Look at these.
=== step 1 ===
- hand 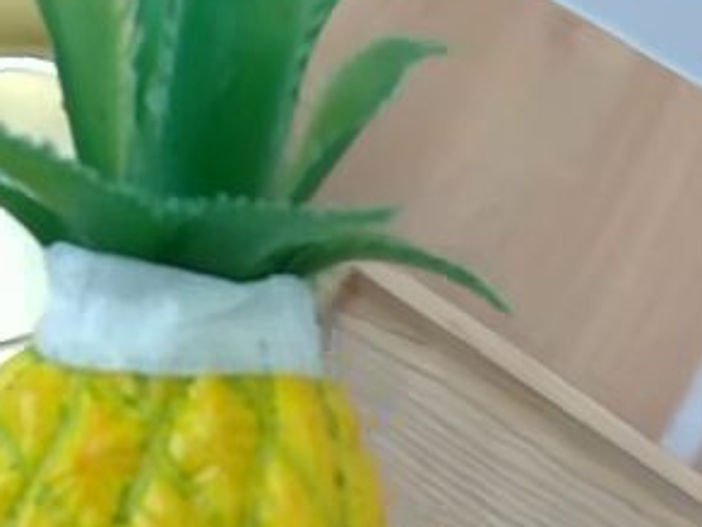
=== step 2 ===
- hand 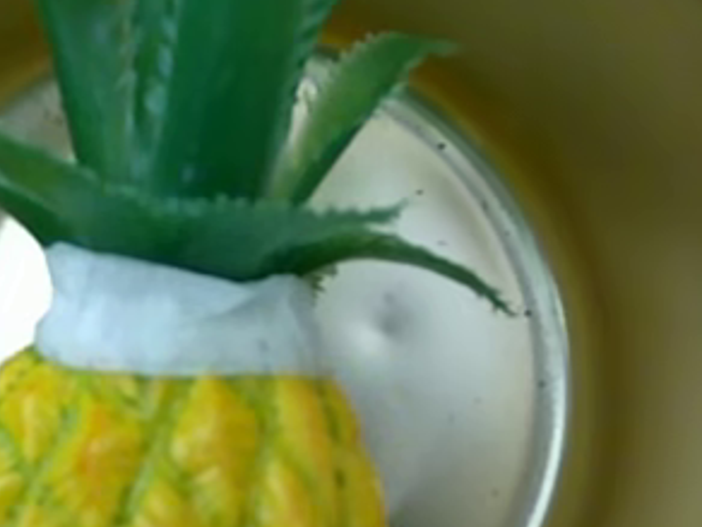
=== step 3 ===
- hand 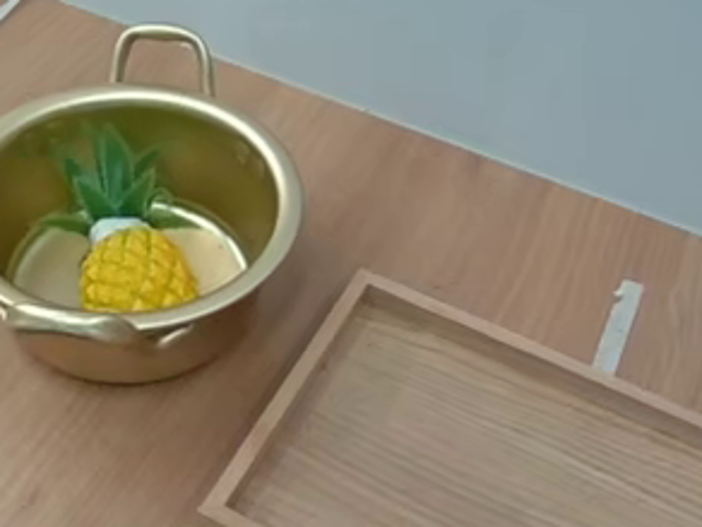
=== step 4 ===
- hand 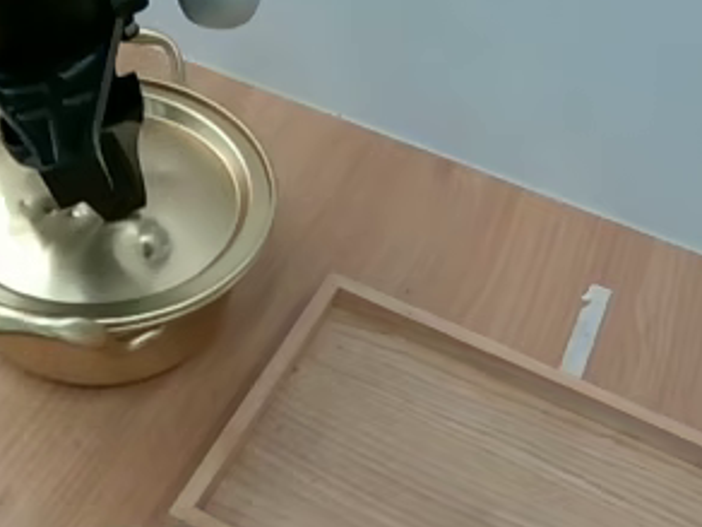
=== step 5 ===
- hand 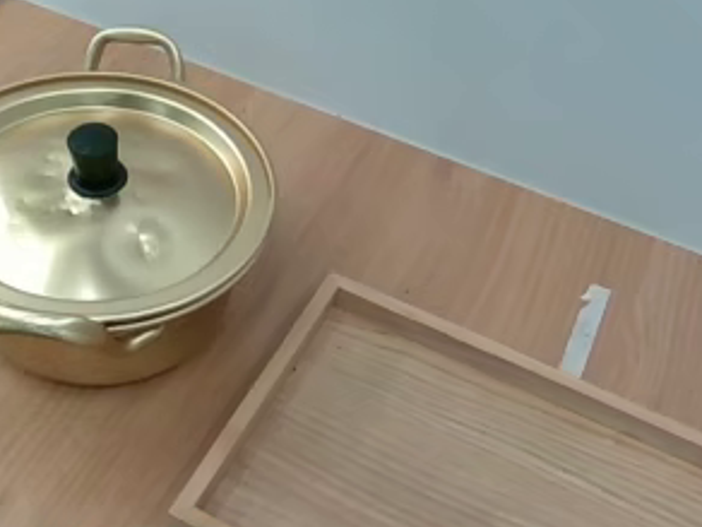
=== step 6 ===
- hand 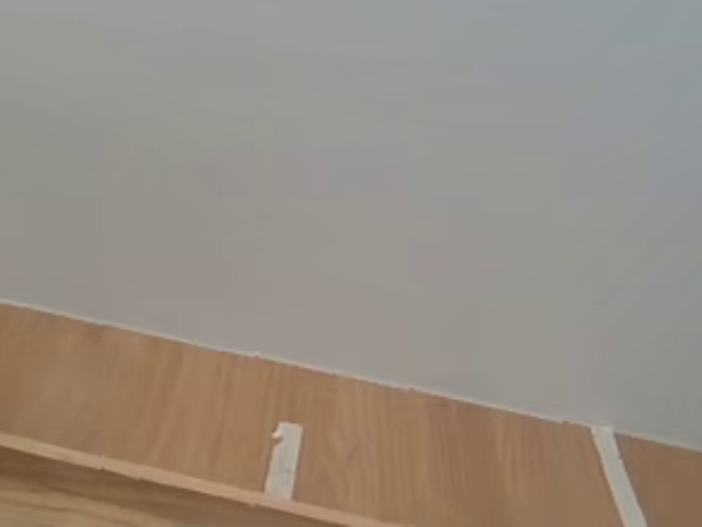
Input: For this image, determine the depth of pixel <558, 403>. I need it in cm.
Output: 50.6 cm
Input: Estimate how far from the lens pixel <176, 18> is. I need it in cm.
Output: 43.6 cm
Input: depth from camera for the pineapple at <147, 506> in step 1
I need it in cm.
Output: 8.7 cm
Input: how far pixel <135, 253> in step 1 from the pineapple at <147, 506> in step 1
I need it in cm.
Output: 2.6 cm
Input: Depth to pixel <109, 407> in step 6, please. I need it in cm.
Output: 42.6 cm
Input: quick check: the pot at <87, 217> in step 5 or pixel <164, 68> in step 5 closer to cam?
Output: the pot at <87, 217> in step 5
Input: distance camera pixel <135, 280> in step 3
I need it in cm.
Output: 41.5 cm
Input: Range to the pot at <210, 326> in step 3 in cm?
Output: 41.2 cm
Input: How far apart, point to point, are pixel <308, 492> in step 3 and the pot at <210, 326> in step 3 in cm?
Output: 8.5 cm
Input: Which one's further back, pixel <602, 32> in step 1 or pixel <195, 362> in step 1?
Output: pixel <602, 32> in step 1
